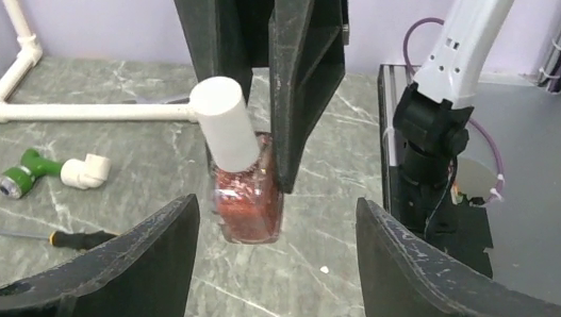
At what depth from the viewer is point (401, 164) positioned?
634mm

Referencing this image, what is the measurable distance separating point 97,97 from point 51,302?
80.5cm

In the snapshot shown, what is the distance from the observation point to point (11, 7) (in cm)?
81.8

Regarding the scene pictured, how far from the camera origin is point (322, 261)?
55.6 centimetres

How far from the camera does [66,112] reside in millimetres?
748

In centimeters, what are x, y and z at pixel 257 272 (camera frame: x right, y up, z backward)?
(-2.7, -13.5, -54.7)

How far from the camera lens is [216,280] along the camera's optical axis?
541 millimetres

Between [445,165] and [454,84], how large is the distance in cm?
11.8

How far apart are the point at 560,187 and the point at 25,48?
93.5 centimetres

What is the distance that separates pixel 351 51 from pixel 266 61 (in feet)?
2.123

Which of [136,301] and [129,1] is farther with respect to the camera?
[129,1]

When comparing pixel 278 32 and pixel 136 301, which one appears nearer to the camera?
pixel 136 301

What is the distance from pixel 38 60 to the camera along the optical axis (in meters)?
0.896

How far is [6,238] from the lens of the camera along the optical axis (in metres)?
0.592

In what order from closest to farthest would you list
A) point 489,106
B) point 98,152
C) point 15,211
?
1. point 15,211
2. point 98,152
3. point 489,106

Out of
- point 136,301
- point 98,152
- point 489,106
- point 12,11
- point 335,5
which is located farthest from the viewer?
point 12,11

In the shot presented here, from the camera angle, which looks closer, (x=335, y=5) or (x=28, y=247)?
(x=335, y=5)

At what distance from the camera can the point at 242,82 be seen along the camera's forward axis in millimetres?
210

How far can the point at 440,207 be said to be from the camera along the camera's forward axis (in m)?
0.588

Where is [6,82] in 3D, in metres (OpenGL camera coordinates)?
(-0.474, 0.132, -0.806)

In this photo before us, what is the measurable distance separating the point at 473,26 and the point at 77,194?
1.797ft

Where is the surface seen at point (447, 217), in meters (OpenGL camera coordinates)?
(0.218, -0.077, -0.590)

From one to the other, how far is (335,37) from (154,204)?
1.563ft
